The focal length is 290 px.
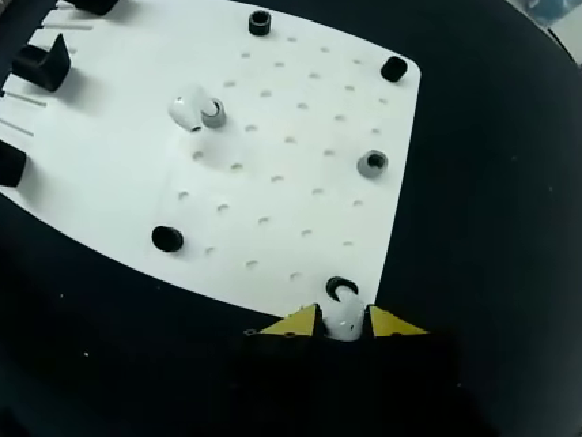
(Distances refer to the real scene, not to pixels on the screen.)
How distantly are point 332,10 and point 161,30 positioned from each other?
0.366 feet

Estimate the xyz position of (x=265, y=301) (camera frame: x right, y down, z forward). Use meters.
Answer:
(-0.012, 0.038, 0.128)

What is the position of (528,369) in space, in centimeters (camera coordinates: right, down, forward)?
(17.8, 12.8, 14.5)

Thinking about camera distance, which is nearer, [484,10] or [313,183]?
[313,183]

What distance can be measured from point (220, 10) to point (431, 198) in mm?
170

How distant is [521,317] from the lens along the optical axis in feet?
0.48

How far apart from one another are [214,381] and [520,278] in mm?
203

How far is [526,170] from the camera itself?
0.16 meters

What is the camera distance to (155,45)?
5.18 inches

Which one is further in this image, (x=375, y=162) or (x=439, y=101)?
(x=439, y=101)

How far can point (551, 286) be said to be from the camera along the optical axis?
0.501ft

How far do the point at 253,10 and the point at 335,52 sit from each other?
58 millimetres

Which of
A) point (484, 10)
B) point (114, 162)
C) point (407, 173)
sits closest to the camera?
point (114, 162)

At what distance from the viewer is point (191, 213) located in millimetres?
128

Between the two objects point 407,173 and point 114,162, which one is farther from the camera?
point 407,173

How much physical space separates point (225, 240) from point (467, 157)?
0.15 metres

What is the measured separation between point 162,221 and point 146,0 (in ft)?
0.49

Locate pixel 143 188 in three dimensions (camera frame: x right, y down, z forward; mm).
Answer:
(-73, -13, 126)

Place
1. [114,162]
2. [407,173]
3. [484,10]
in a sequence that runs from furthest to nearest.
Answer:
[484,10], [407,173], [114,162]

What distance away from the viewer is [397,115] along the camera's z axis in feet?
0.46

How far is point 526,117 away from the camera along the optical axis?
0.16 m

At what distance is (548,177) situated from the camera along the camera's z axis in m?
0.16

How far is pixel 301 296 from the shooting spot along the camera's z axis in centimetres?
12.9
